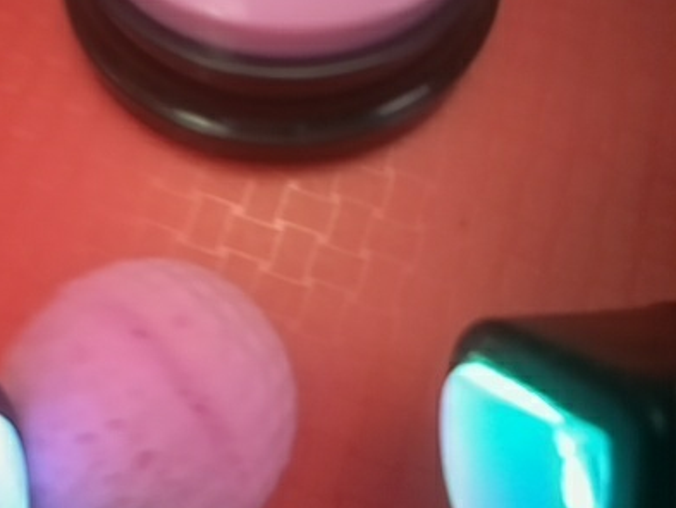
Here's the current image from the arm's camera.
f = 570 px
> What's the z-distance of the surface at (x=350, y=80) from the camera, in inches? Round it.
Approximately 4 inches
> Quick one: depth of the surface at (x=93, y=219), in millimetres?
Approximately 104 millimetres
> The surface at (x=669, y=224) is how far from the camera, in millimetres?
Approximately 121 millimetres
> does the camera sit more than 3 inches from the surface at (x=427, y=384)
Yes
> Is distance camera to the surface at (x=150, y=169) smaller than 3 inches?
No
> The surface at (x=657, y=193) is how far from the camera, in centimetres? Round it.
Approximately 12 centimetres
